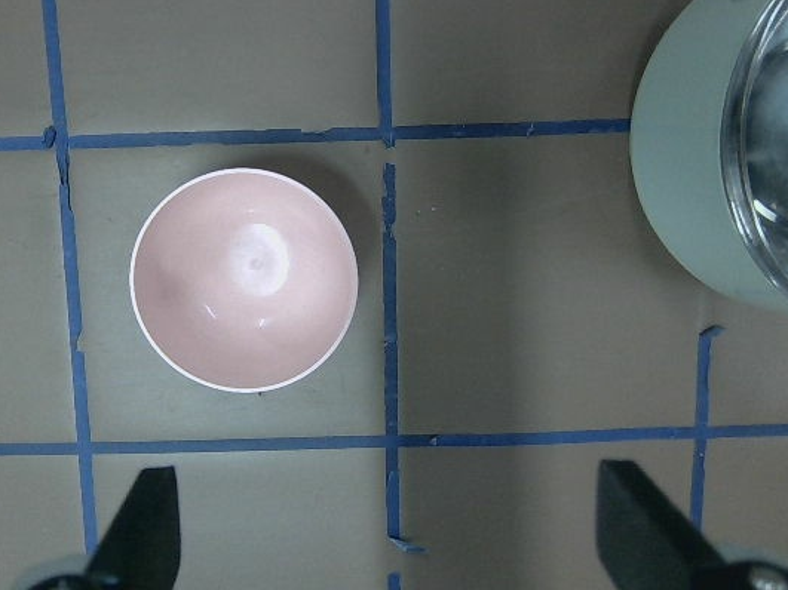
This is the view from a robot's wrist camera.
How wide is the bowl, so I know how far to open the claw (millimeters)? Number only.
154
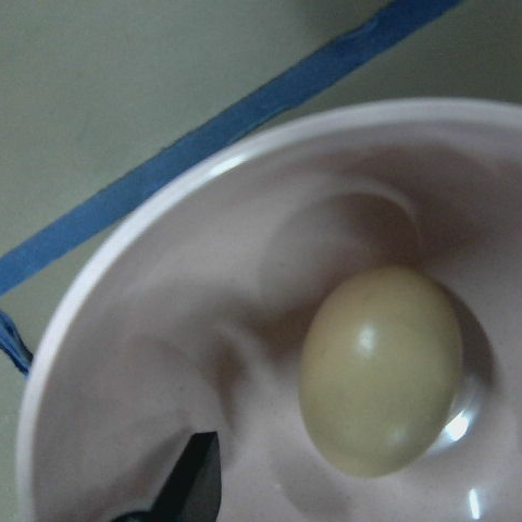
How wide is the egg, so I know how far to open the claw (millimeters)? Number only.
44
